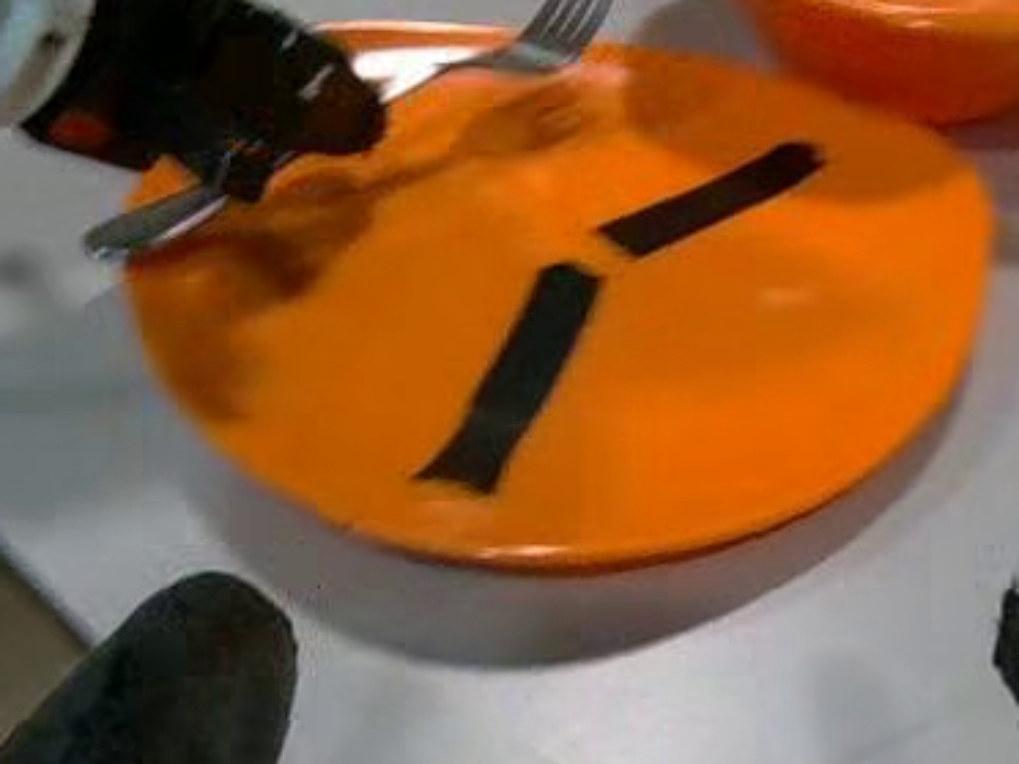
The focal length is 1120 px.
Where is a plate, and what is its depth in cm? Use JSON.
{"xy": [625, 305], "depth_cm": 27.8}
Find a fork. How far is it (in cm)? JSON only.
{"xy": [554, 39], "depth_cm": 34.4}
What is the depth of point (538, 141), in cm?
31.8
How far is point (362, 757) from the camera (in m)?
0.198
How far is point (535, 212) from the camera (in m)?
0.300
